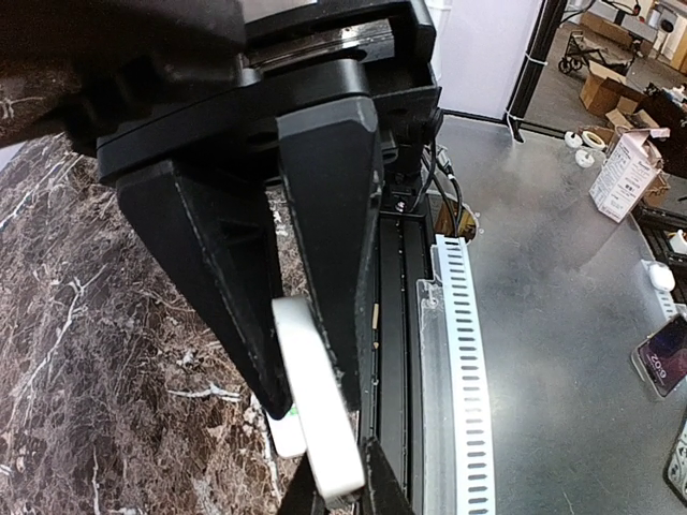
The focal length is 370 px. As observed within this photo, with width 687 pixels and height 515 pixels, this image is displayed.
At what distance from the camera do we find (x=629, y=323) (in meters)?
0.378

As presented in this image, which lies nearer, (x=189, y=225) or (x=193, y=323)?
(x=189, y=225)

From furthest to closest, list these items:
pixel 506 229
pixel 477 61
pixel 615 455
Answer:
pixel 477 61
pixel 506 229
pixel 615 455

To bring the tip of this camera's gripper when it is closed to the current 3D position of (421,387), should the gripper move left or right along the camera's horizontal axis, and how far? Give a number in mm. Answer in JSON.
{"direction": "right", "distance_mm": 80}

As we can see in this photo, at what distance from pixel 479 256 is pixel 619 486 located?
32.3 centimetres

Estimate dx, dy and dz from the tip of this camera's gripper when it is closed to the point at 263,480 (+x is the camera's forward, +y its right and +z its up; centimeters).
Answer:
(17.6, -6.2, -13.2)

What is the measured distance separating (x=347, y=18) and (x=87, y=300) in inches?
16.51

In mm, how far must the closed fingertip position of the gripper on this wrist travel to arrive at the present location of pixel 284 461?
226

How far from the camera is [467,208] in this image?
0.480 metres

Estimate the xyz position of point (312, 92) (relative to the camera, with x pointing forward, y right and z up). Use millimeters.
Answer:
(71, -4, 34)

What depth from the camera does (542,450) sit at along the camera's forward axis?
28.5cm

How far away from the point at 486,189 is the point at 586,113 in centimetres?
315.1

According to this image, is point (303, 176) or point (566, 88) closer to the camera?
point (303, 176)

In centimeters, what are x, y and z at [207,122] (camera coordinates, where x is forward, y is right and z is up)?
(7.5, -2.8, 3.0)

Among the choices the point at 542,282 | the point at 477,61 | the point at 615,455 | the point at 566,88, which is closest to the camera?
the point at 615,455

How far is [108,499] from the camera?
0.236m

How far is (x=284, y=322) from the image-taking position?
0.089 m

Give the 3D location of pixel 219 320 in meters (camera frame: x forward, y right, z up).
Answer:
(0.090, -0.029, -0.016)

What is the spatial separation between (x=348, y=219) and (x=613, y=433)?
0.419m

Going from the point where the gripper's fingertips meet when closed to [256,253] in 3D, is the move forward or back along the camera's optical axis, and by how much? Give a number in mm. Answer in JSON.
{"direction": "forward", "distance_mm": 30}

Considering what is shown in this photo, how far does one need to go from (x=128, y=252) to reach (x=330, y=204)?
1.357 ft

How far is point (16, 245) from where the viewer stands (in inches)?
15.65

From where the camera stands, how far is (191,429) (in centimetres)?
28.9

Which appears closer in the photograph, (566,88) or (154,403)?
(154,403)

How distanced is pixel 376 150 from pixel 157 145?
0.051 m

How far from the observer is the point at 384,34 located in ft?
0.250

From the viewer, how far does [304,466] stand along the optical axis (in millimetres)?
76
